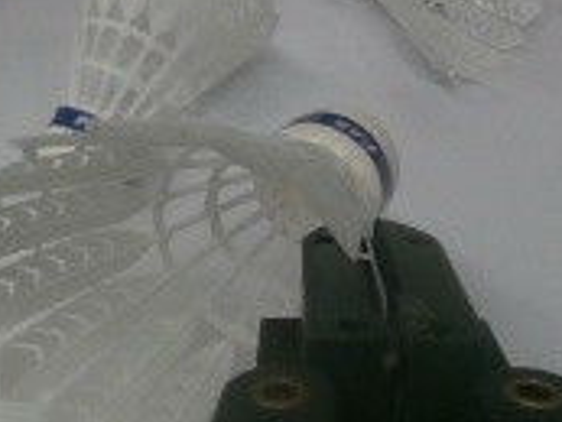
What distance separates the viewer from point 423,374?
76 mm

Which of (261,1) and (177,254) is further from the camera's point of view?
(261,1)

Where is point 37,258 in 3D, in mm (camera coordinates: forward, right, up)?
(128, -44, -9)

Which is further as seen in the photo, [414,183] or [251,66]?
[251,66]

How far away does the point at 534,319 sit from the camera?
18.6 centimetres

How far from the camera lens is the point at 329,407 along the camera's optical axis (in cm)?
6.9

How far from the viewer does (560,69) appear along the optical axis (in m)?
0.24

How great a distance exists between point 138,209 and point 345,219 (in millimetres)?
48

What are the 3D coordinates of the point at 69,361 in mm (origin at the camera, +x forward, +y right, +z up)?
(134, -40, -29)

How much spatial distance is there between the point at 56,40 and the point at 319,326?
0.20 m

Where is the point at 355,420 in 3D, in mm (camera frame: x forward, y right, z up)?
(77, 8, -23)

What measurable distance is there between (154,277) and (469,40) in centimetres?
14.8

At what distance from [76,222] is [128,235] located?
0.048ft

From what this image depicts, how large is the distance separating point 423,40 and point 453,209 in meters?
0.06

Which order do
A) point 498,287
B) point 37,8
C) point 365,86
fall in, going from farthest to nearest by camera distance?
point 37,8 > point 365,86 > point 498,287

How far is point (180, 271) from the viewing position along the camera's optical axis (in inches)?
5.78

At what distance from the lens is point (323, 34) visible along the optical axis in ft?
0.82

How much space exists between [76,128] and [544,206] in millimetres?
135

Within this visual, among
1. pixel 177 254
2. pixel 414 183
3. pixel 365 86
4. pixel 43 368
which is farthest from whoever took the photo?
pixel 365 86

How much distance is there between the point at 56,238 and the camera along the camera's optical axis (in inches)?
5.01

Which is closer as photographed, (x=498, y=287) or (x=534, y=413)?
(x=534, y=413)

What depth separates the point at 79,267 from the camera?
13.6 centimetres

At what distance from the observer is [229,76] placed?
239 millimetres
